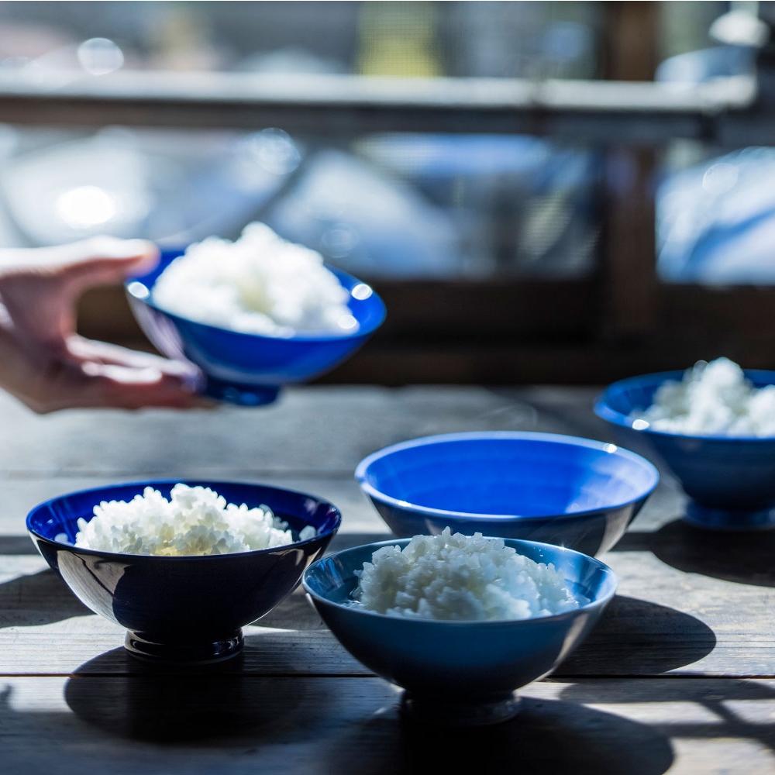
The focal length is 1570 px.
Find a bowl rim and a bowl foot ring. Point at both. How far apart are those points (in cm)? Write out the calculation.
Bowl rim: pixel (462, 624), depth ≈ 58.4 cm
Bowl foot ring: pixel (459, 710), depth ≈ 62.5 cm
Gap across the image ≈ 4.1 cm
Depth gap = 62.5 - 58.4 = 4.1 cm
Straight-line distance = sqrt(gap across the image^2 + depth gap^2) = sqrt(4.1^2 + 4.1^2) = 5.8 cm
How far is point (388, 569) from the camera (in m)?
0.629
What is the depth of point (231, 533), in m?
0.690
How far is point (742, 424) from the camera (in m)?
0.894
